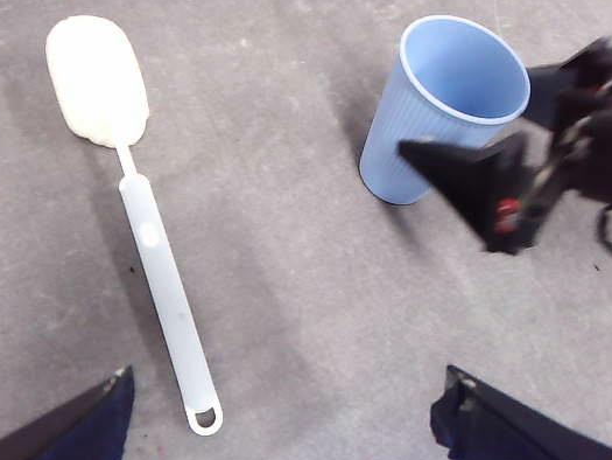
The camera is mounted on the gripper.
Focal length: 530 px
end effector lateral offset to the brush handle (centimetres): left: 7.6
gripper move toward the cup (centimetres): right: 11.3, up: 6.8 and forward: 26.5
